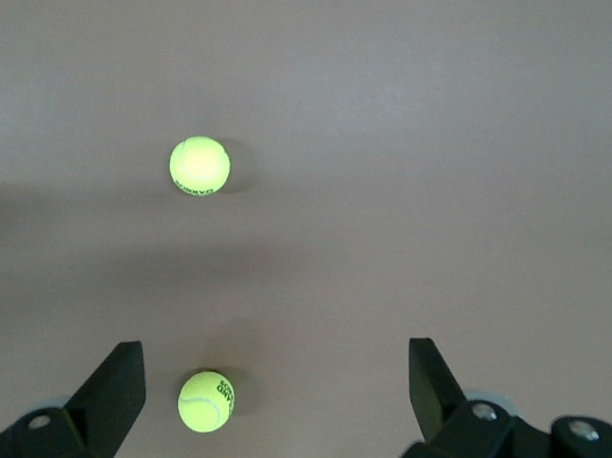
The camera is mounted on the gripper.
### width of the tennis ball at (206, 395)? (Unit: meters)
0.065 m.

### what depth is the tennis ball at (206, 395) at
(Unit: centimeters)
52.2 cm.

